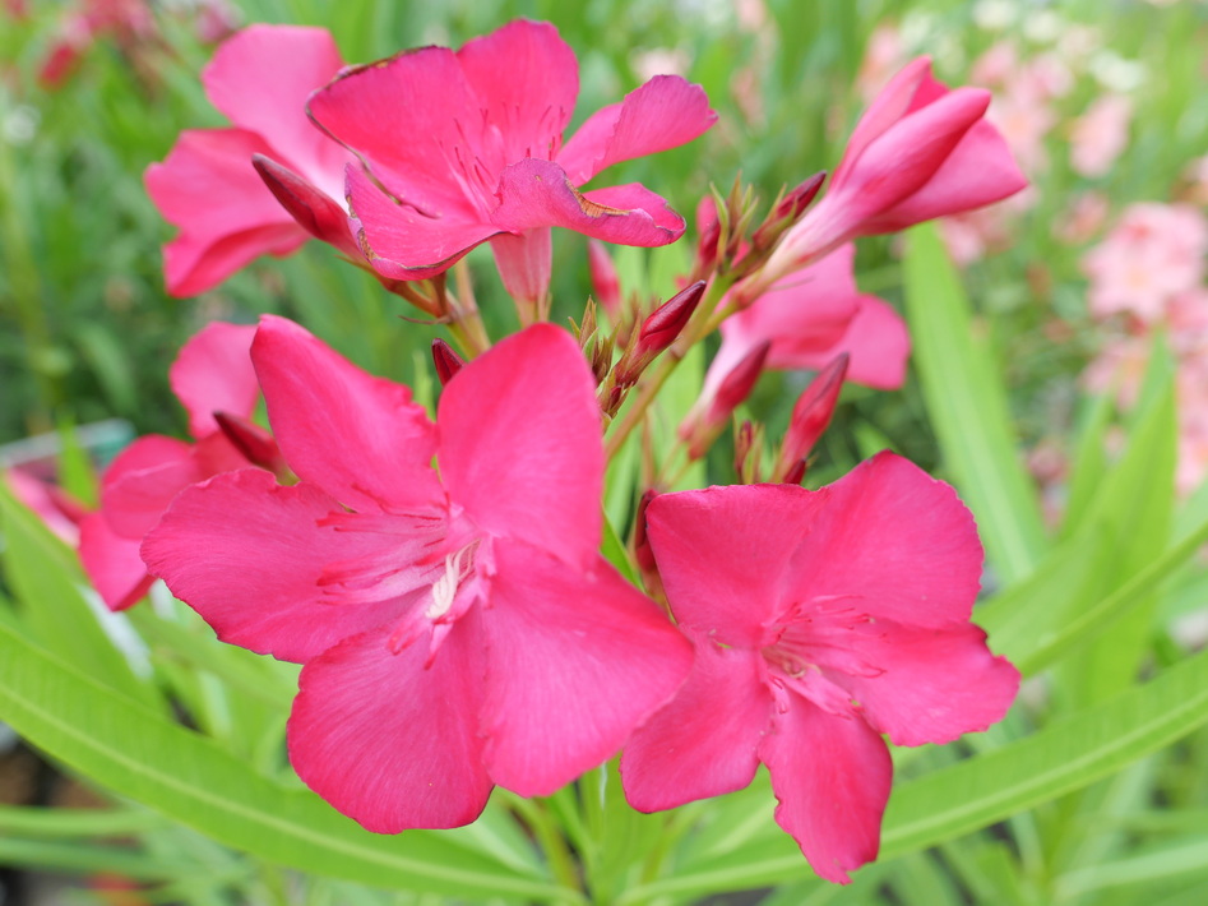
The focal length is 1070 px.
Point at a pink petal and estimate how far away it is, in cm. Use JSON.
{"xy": [260, 564], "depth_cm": 9.1}
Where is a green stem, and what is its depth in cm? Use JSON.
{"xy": [667, 365], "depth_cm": 10.8}
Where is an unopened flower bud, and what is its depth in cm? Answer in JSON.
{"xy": [810, 419], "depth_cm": 11.4}
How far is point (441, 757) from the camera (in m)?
0.089
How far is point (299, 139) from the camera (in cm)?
12.3
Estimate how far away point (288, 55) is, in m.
0.121
